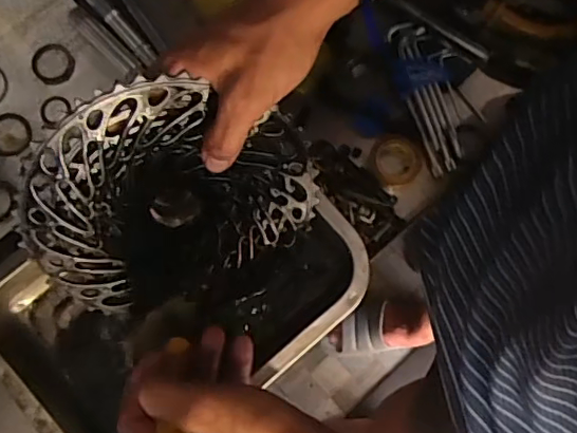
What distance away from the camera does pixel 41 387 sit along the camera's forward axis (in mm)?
441

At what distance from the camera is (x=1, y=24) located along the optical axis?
1.630 feet

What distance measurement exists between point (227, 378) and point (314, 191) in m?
0.142

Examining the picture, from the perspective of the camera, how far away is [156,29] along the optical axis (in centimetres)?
49.6

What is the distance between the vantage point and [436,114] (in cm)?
48.5

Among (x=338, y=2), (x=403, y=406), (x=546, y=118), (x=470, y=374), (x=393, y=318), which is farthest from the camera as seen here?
(x=393, y=318)

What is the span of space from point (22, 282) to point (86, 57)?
0.191 metres

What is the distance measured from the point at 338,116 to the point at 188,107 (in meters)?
0.170

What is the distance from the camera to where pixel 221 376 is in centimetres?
39.5

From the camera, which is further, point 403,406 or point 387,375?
point 387,375

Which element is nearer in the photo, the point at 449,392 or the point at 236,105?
the point at 236,105

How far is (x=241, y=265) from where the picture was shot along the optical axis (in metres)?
0.466

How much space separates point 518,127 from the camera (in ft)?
1.385

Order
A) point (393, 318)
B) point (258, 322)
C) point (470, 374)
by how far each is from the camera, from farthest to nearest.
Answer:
point (393, 318) > point (470, 374) > point (258, 322)

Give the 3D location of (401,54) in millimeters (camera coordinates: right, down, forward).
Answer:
(95, -137, 499)

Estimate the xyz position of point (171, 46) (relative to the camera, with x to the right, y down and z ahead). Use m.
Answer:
(-0.098, -0.142, 0.496)

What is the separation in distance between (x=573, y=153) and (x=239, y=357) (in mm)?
245

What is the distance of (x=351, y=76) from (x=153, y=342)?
266 millimetres

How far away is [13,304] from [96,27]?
23.2 centimetres

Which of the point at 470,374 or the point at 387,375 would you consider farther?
the point at 387,375

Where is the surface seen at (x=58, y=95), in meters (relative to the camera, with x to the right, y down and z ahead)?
(-0.192, -0.101, 0.494)

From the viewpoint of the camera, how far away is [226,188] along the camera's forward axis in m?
0.408

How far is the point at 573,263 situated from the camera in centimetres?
32.6
